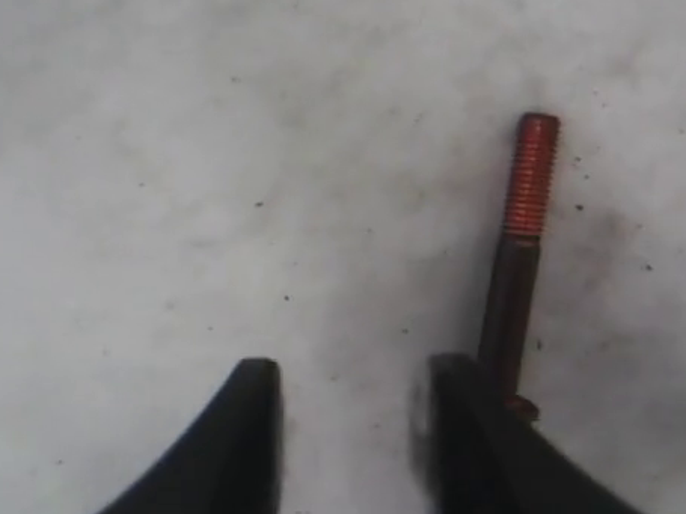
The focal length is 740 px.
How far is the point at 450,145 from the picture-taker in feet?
0.545

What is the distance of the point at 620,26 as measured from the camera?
16.4 centimetres

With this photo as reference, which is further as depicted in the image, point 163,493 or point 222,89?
point 222,89

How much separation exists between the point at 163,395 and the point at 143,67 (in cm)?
7.4

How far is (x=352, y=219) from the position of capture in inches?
6.61

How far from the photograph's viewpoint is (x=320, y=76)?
161 millimetres

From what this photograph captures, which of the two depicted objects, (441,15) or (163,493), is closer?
(163,493)

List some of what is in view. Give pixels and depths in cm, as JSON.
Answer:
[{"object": "bolt", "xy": [519, 255], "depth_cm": 16.4}, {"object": "white tabletop", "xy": [95, 103], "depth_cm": 15.9}]

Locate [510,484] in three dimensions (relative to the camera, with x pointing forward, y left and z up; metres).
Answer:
(0.081, -0.018, -0.024)

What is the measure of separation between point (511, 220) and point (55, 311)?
0.103 m

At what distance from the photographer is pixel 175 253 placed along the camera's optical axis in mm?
166

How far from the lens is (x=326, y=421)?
17.7 cm

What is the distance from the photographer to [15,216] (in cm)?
16.2

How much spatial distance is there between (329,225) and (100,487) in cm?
8.0

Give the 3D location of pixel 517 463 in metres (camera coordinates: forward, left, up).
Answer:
(0.085, -0.020, -0.023)

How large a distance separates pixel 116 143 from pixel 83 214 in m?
0.017

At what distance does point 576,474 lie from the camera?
0.084 metres
